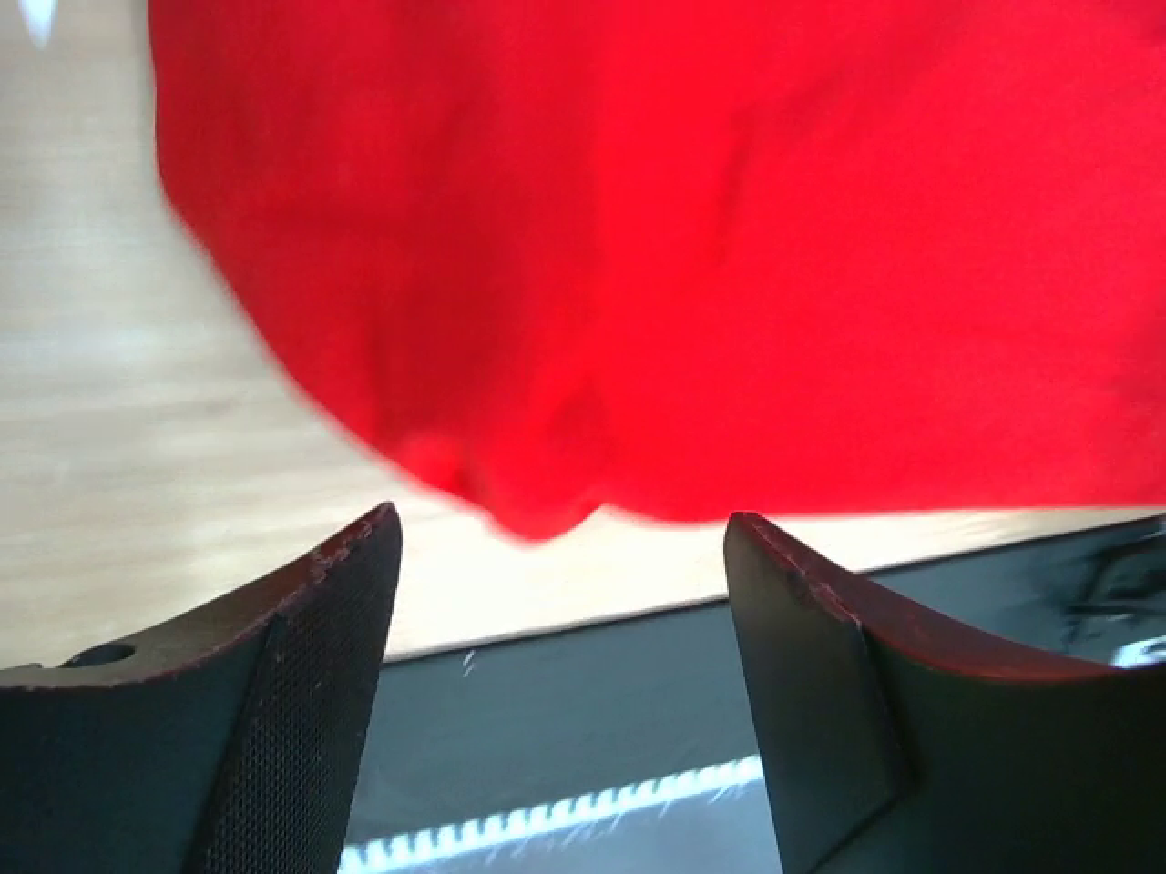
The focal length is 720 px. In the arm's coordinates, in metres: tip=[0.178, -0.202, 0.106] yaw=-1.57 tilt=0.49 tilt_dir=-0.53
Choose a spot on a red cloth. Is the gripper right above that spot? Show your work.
Red cloth: at (702, 259)
Going straight down, the gripper lands at: (503, 392)
Error right in the image ≈ 0.066 m
Error up in the image ≈ 0.034 m
Image right, in the arm's axes = (cos(yaw), sin(yaw)) = (cos(-1.57), sin(-1.57)) = (0.001, -1.000)
Image up, in the arm's axes = (-sin(yaw), cos(yaw)) = (1.000, 0.001)
Move = error right · image right + error up · image up = 0.066 · (0.001, -1.000) + 0.034 · (1.000, 0.001) = (0.034, -0.066) m
New position = tip + move = (0.178, -0.202) + (0.034, -0.066) = (0.212, -0.268) m
Distance to move = √(0.034² + (-0.066)²) = 0.074 m
Lined up (within 0.02 m)? 0.074 ≥ 0.02, so no
